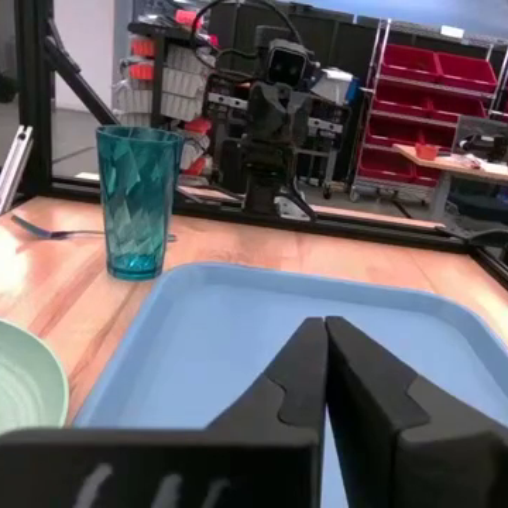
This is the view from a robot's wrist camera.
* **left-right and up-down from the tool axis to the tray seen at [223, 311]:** 0.066 metres to the left / 0.159 metres down.
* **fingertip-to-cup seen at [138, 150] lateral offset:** 0.146 metres to the left.
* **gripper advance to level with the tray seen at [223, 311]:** 0.317 metres.
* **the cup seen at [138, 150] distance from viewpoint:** 0.442 metres.
